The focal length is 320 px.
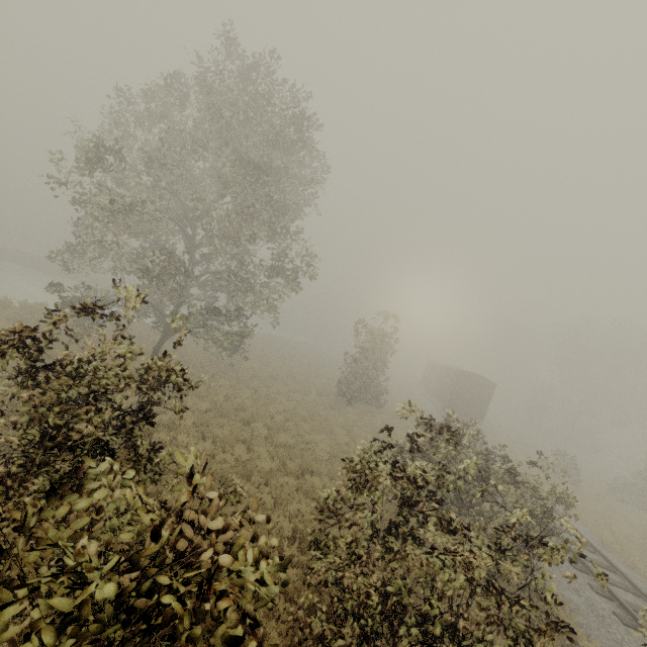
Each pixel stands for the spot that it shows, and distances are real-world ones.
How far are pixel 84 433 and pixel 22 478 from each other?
1133mm

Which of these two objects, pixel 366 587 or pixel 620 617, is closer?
pixel 366 587

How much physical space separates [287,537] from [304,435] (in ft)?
22.0

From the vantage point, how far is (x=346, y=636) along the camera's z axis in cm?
396

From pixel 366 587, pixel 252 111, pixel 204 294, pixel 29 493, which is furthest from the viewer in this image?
pixel 204 294

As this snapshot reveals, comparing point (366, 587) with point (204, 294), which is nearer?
point (366, 587)

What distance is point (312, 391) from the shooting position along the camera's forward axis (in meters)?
22.5

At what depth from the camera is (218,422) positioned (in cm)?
1229

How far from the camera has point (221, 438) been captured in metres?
11.5

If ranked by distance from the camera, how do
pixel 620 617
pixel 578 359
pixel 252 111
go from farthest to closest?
pixel 578 359 → pixel 252 111 → pixel 620 617

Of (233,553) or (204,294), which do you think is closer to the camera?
(233,553)

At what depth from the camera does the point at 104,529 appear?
3420 mm

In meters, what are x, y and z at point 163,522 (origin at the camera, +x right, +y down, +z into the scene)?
(-1.63, 2.02, 3.29)

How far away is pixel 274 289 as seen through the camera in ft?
50.7

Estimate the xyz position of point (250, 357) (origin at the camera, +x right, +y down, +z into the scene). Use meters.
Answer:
(-6.26, 2.89, 27.62)

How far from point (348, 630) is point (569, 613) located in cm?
844

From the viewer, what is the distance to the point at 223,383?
17078mm

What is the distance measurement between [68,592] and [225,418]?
9.45 metres

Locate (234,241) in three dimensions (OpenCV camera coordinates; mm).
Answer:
(-3766, -3468, 13617)

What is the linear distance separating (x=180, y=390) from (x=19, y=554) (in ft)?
8.40

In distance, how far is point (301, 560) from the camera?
7.31 metres
